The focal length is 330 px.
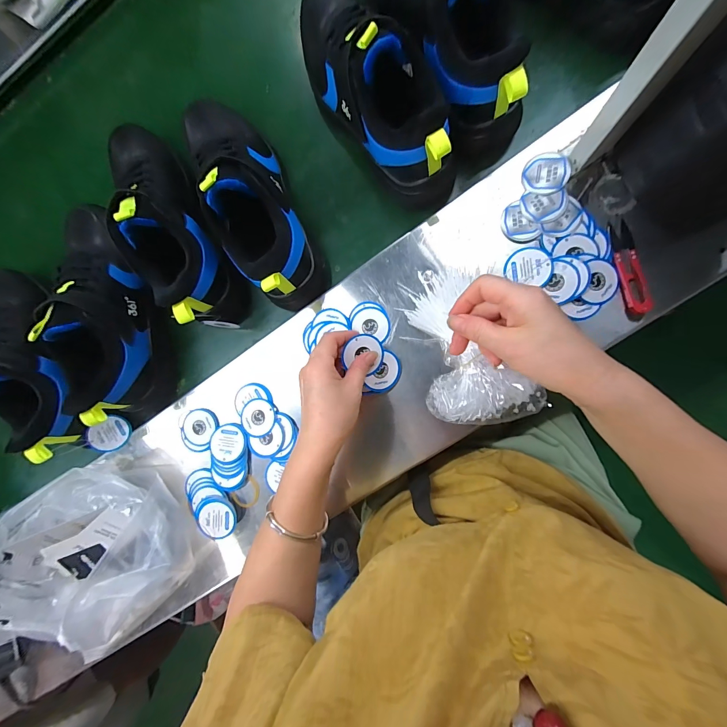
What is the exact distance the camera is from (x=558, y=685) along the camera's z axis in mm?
177

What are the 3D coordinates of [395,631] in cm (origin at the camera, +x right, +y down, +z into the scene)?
(2.1, 17.2, 21.3)

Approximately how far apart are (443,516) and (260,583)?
20.0cm

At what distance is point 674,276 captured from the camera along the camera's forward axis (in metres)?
0.37

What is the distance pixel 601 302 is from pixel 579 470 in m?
0.23

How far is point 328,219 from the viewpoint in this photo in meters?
0.44

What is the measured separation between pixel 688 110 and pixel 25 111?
860mm

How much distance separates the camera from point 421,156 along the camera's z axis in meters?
0.34

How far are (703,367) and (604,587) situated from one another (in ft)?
4.35

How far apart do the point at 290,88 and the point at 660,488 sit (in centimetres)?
62.2

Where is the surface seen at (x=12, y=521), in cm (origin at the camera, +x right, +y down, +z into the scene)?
(-41.1, 18.5, 38.8)

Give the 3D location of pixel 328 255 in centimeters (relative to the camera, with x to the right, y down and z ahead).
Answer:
(-4.8, -14.5, 44.5)

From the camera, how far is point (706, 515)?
0.25 m

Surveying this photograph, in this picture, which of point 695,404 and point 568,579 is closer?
point 568,579

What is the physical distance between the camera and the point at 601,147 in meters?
0.33

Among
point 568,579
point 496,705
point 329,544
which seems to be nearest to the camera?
point 496,705

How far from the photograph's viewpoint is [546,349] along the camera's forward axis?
241 millimetres

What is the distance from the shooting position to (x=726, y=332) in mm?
1009

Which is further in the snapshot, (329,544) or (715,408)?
(715,408)

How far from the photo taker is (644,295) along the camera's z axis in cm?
34.9

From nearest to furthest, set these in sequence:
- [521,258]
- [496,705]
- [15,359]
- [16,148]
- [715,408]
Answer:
[496,705] < [521,258] < [15,359] < [16,148] < [715,408]

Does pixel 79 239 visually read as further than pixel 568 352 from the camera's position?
Yes

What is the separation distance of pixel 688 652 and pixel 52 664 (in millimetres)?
785
